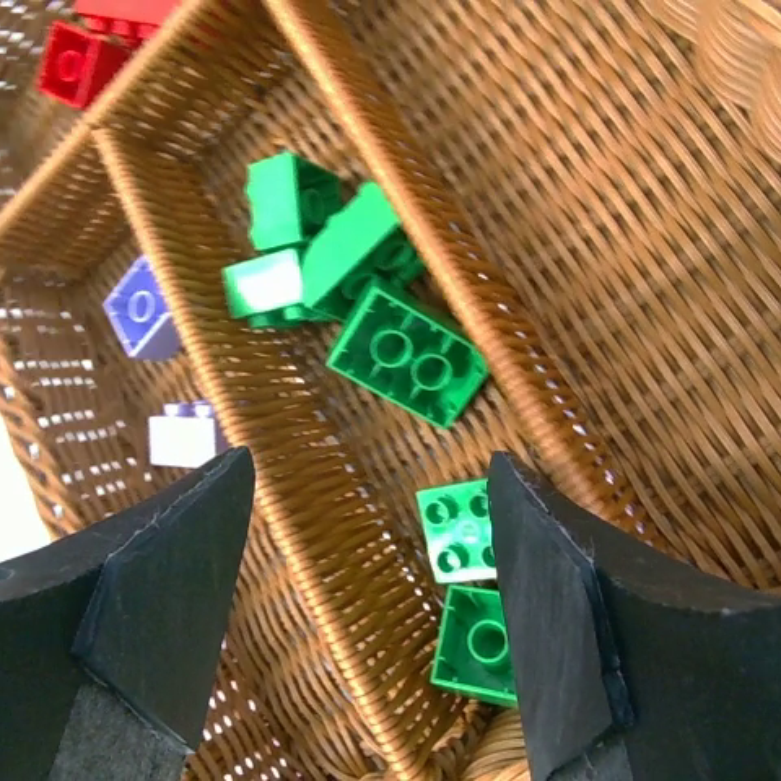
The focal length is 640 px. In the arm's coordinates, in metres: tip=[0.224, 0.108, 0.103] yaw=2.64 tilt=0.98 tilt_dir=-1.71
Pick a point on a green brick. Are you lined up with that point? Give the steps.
Green brick: at (472, 654)
Spot straight below the gripper: (490, 441)
Error right in the picture ≈ 0.003 m
Error up in the picture ≈ -0.066 m
Picture right, in the arm's axes = (cos(yaw), sin(yaw)) = (cos(2.64), sin(2.64)) = (-0.877, 0.481)
Picture up, in the arm's axes = (-sin(yaw), cos(yaw)) = (-0.481, -0.877)
Move = error right × picture right + error up × picture up = 0.003 × (-0.877, 0.481) + (-0.066) × (-0.481, -0.877) = (0.029, 0.059) m
New position = tip + move = (0.224, 0.108) + (0.029, 0.059) = (0.253, 0.167) m
Length of the move = √(0.029² + 0.059²) = 0.066 m
Lined up (within 0.02 m)? 0.066 ≥ 0.02, so no
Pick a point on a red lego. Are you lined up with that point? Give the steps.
Red lego: at (82, 61)
Spot straight below the gripper: (490, 441)
Error right in the picture ≈ -0.180 m
Error up in the picture ≈ 0.167 m
Picture right, in the arm's axes = (cos(yaw), sin(yaw)) = (cos(2.64), sin(2.64)) = (-0.877, 0.481)
Picture up, in the arm's axes = (-sin(yaw), cos(yaw)) = (-0.481, -0.877)
Move = error right × picture right + error up × picture up = -0.180 × (-0.877, 0.481) + 0.167 × (-0.481, -0.877) = (0.078, -0.233) m
New position = tip + move = (0.224, 0.108) + (0.078, -0.233) = (0.302, -0.125) m
Length of the move = √(0.078² + (-0.233)²) = 0.246 m
Lined up (within 0.02 m)? 0.246 ≥ 0.02, so no
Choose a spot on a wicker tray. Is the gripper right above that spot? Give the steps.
Wicker tray: at (650, 215)
Spot straight below the gripper: (490, 441)
Error right in the picture ≈ 0.053 m
Error up in the picture ≈ 0.072 m
Picture right, in the arm's axes = (cos(yaw), sin(yaw)) = (cos(2.64), sin(2.64)) = (-0.877, 0.481)
Picture up, in the arm's axes = (-sin(yaw), cos(yaw)) = (-0.481, -0.877)
Move = error right × picture right + error up × picture up = 0.053 × (-0.877, 0.481) + 0.072 × (-0.481, -0.877) = (-0.081, -0.038) m
New position = tip + move = (0.224, 0.108) + (-0.081, -0.038) = (0.143, 0.070) m
Length of the move = √((-0.081)² + (-0.038)²) = 0.089 m
Lined up (within 0.02 m)? 0.089 ≥ 0.02, so no
